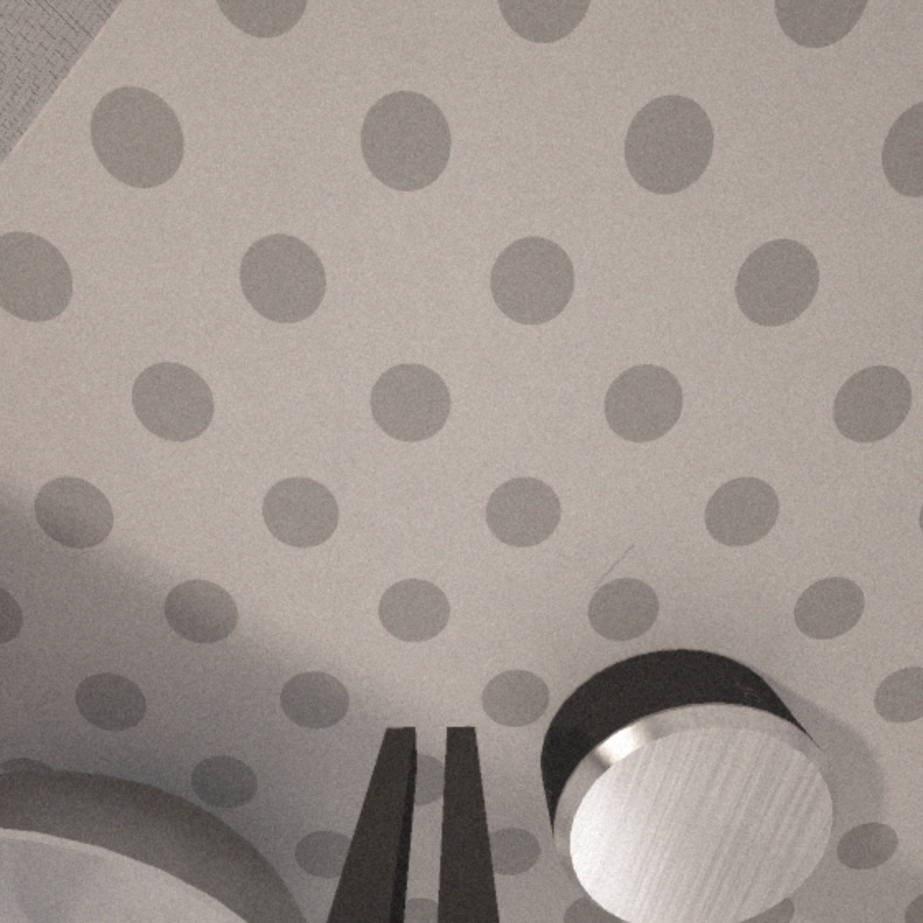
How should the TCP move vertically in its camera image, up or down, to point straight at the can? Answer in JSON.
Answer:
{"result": "down"}
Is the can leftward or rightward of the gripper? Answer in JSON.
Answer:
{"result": "right"}
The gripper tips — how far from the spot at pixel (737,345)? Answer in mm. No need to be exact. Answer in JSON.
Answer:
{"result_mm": 136}
